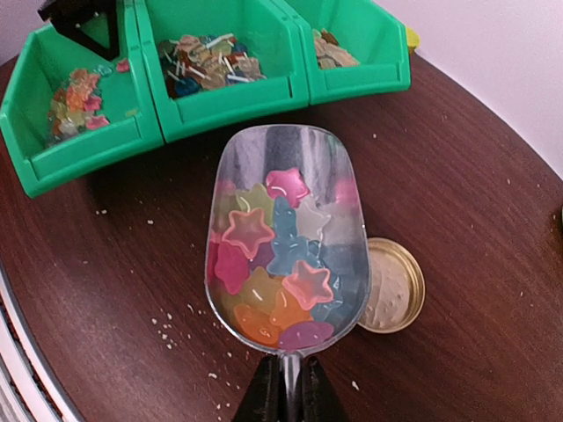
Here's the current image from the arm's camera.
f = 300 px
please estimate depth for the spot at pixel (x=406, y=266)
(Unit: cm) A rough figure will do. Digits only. 26
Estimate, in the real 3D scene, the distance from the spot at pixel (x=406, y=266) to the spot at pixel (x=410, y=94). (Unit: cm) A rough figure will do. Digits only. 29
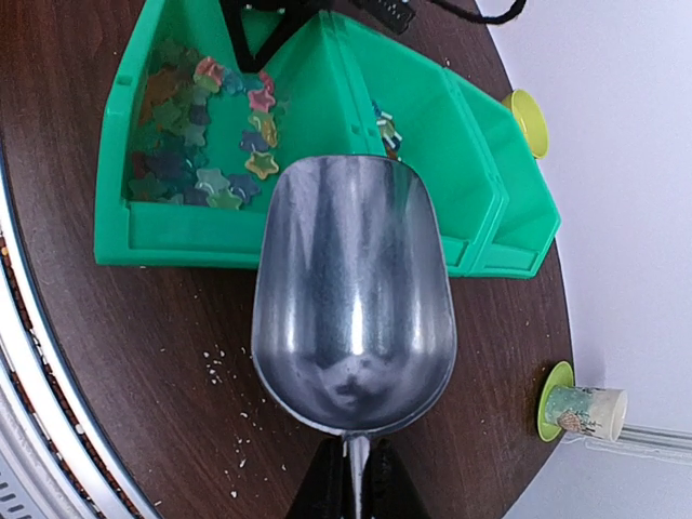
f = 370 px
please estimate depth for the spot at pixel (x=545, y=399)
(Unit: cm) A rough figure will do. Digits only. 55
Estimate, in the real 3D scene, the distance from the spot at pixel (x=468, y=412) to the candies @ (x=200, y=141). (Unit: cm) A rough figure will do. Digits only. 44
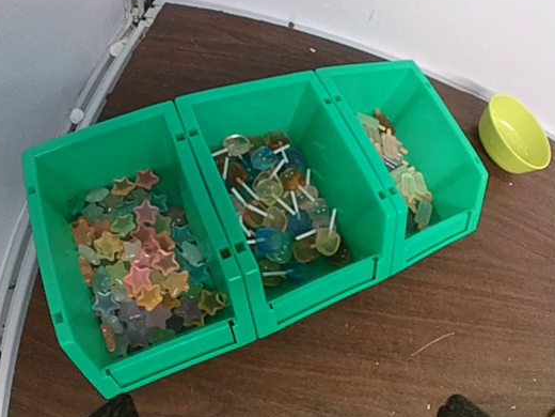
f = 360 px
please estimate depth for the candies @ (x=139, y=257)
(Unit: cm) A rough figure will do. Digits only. 26
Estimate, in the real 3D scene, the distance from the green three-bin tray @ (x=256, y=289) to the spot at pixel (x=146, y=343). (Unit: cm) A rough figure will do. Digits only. 10
